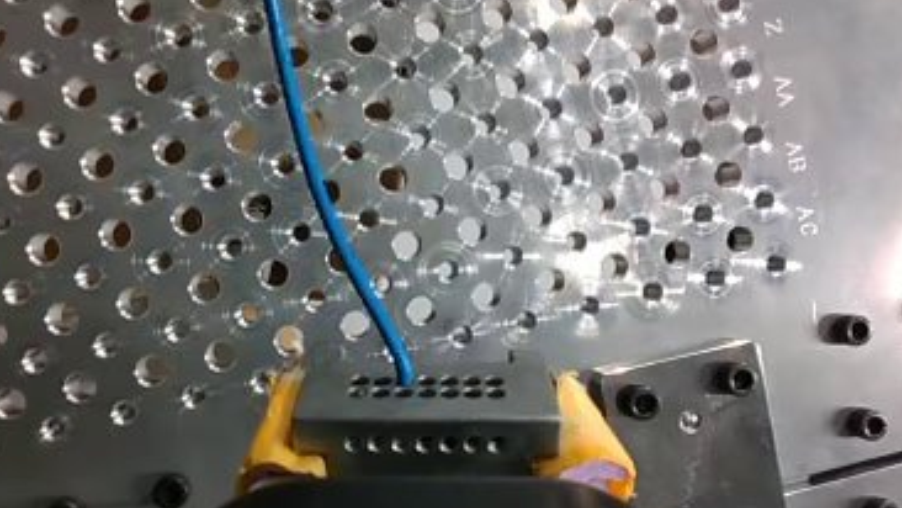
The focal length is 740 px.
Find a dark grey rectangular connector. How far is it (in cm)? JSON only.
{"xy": [471, 422], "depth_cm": 11.0}
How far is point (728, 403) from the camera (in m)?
0.228
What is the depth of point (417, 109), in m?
0.217
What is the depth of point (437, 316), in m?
0.221
